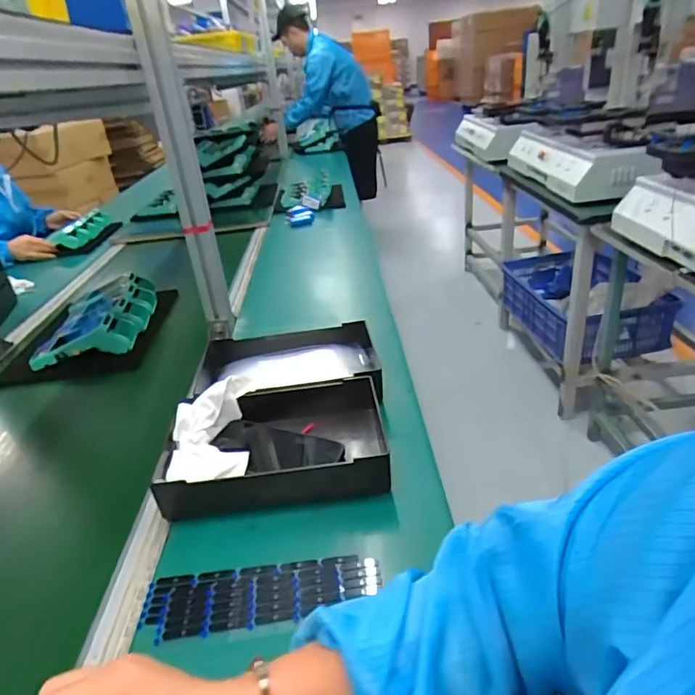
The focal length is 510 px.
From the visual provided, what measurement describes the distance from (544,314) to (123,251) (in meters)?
1.453

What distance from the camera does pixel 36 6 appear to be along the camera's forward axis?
0.617 metres

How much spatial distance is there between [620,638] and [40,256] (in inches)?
72.03

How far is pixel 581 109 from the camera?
168.0 centimetres

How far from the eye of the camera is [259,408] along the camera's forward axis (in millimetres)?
674

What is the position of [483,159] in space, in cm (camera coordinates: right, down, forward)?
(64.5, -89.3, 242.1)

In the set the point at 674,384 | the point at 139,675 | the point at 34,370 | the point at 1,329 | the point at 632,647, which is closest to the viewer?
the point at 632,647

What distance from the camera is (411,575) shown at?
36.8cm

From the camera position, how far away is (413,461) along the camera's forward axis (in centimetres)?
64.4

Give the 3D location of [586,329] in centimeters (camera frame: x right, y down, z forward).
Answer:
(79.5, -5.9, 169.7)

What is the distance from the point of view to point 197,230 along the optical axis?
2.813 feet

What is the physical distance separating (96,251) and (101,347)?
95.0 centimetres

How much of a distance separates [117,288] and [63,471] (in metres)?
0.436

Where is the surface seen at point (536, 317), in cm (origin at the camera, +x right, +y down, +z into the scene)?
(69.9, -11.1, 188.8)

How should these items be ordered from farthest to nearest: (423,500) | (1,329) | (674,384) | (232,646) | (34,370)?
(674,384) → (1,329) → (34,370) → (423,500) → (232,646)

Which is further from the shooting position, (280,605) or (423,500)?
(423,500)

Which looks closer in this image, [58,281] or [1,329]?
[1,329]

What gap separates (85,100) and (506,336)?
209.6 centimetres

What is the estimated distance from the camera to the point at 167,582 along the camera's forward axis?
1.607ft

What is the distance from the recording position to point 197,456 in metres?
0.589

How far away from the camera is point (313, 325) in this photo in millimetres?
2118

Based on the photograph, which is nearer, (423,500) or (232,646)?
(232,646)

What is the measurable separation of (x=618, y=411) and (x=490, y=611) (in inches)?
62.23
